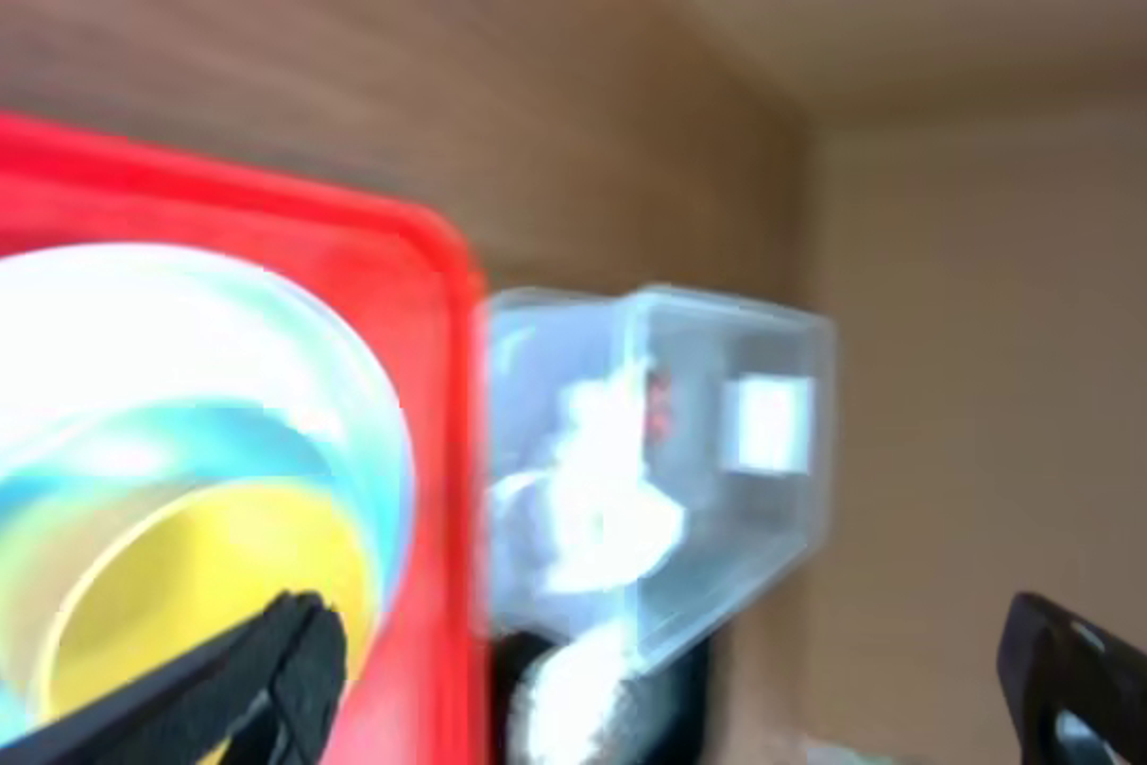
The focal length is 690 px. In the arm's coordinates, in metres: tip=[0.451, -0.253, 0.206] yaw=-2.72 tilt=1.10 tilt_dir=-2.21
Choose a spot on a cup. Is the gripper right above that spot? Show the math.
Cup: at (120, 617)
Spot straight below the gripper: (208, 525)
Gap right in the image ≈ -0.017 m
Gap up in the image ≈ -0.016 m
Image right, in the arm's axes = (cos(yaw), sin(yaw)) = (cos(-2.72), sin(-2.72)) = (-0.912, -0.409)
Image up, in the arm's axes = (-sin(yaw), cos(yaw)) = (0.409, -0.912)
Move = gap right × image right + gap up × image up = -0.017 × (-0.912, -0.409) + (-0.016) × (0.409, -0.912) = (0.009, 0.022) m
Target = tip + move = (0.451, -0.253) + (0.009, 0.022) = (0.460, -0.231) m
Distance to move = √(0.009² + 0.022²) = 0.024 m
Lined up (within 0.02 m)? 0.024 ≥ 0.02, so no
